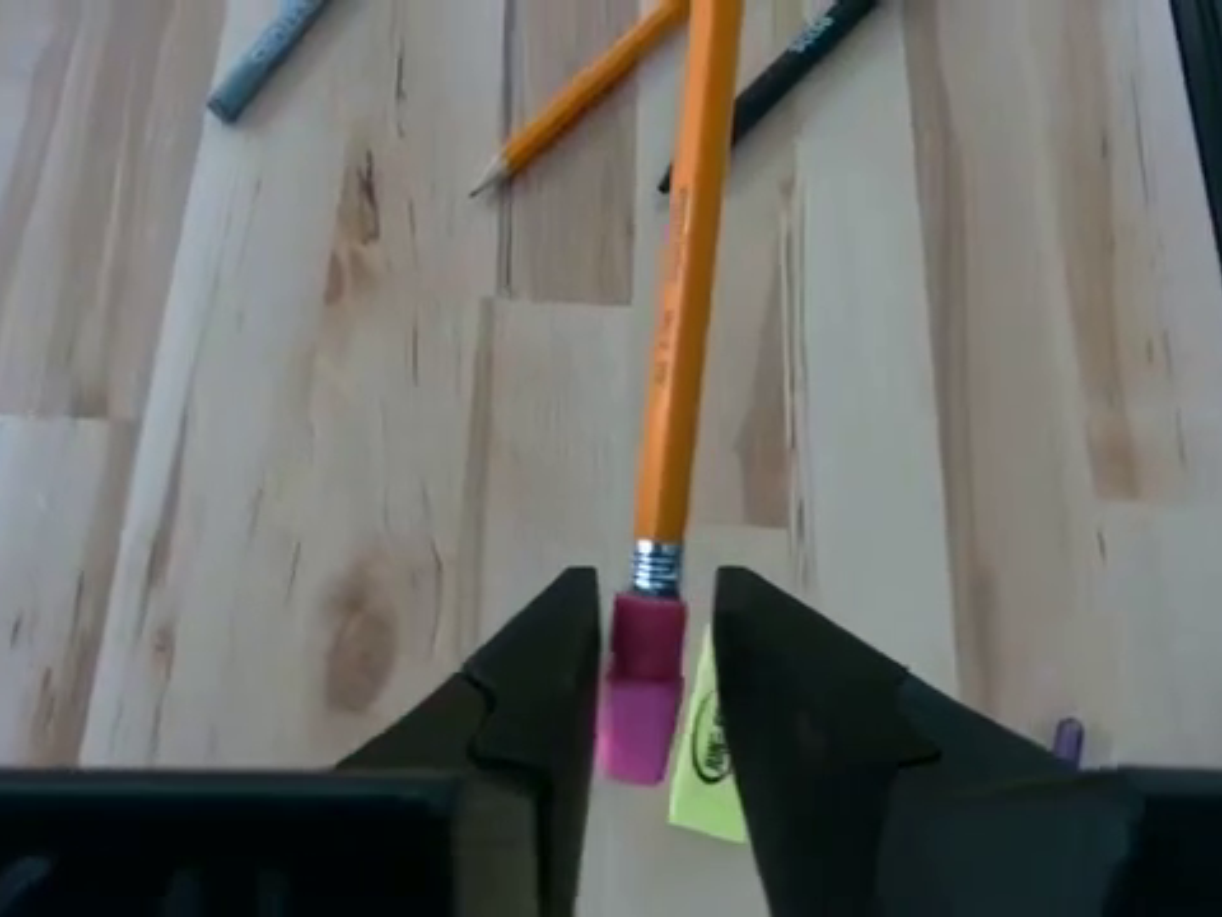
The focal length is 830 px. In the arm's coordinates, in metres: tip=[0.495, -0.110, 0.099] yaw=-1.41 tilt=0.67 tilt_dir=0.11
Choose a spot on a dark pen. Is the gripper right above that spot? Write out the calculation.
Dark pen: at (777, 85)
Going straight down, the gripper lands at: (670, 609)
Error right in the picture ≈ 0.052 m
Error up in the picture ≈ 0.179 m
Picture right, in the arm's axes = (cos(yaw), sin(yaw)) = (cos(-1.41), sin(-1.41)) = (0.160, -0.987)
Picture up, in the arm's axes = (-sin(yaw), cos(yaw)) = (0.987, 0.160)
Move = error right × picture right + error up × picture up = 0.052 × (0.160, -0.987) + 0.179 × (0.987, 0.160) = (0.185, -0.023) m
Target = tip + move = (0.495, -0.110) + (0.185, -0.023) = (0.680, -0.133) m
Length of the move = √(0.185² + (-0.023)²) = 0.186 m
Lined up (within 0.02 m)? 0.186 ≥ 0.02, so no
